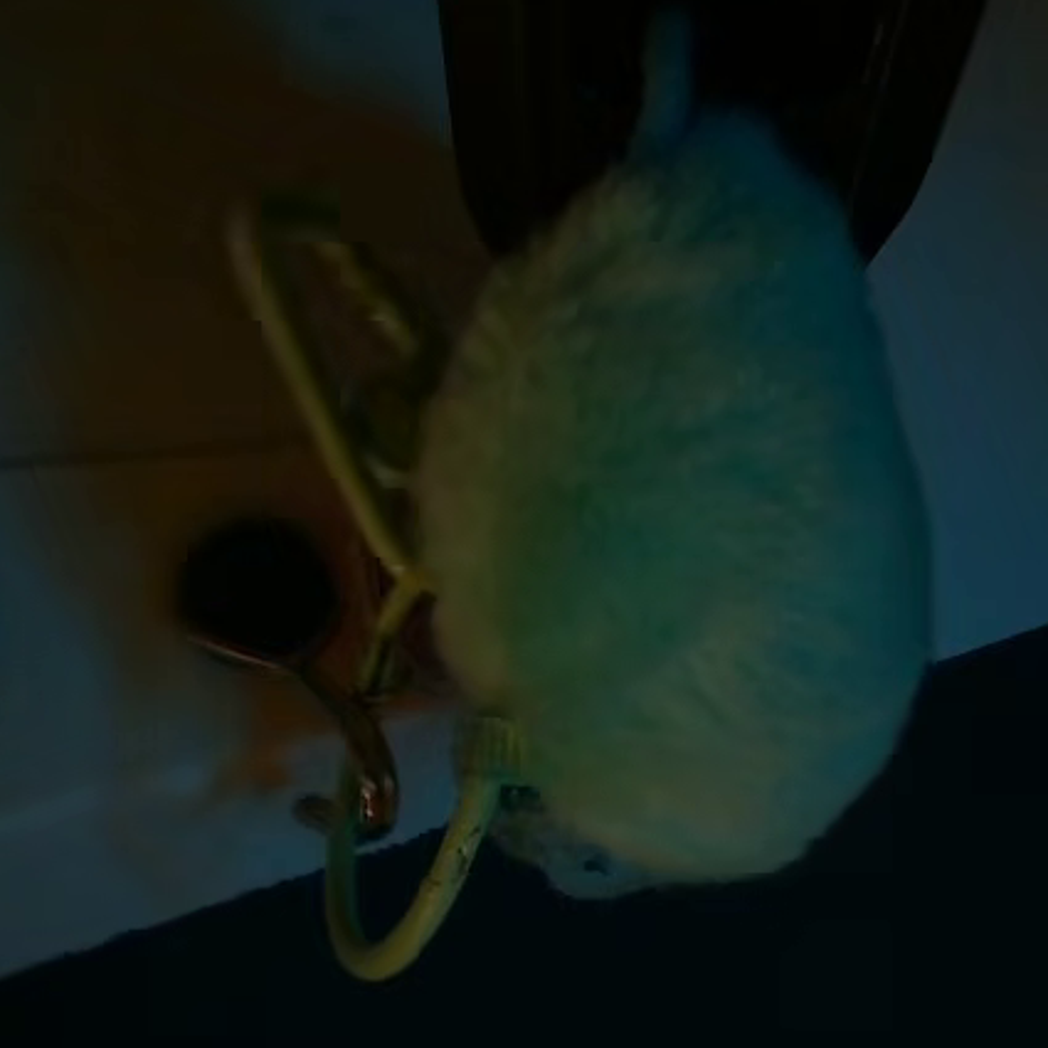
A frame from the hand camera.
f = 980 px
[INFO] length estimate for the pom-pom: 2.0 inches
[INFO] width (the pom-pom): 1.4 inches
